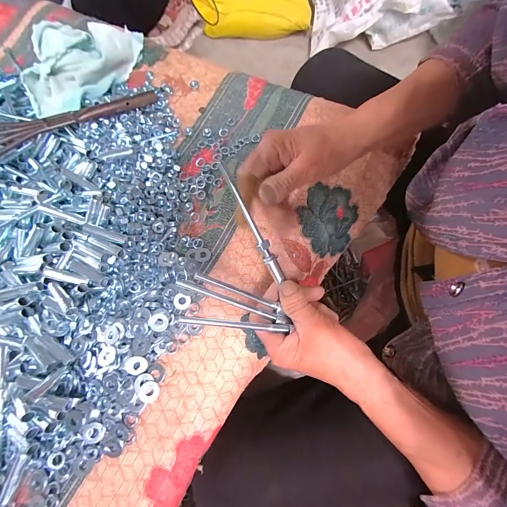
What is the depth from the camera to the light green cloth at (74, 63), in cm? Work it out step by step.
Edge pixels: (23, 70), (132, 70)
Real size across the line of sight ≈ 15.9 cm
Size in pixels = 132 - 23 = 109 px
Focal length ≈ 260 px
Depth = focal length * real size / size in pixels = 260 * 15.9 / 109 = 37.9 cm
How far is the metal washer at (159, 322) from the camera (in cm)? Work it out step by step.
Edge pixels: (147, 322), (169, 322)
Real size across the line of sight ≈ 2.3 cm
Size in pixels = 169 - 147 = 22 px
Depth = focal length * real size / size in pixels = 260 * 2.3 / 22 = 27.2 cm
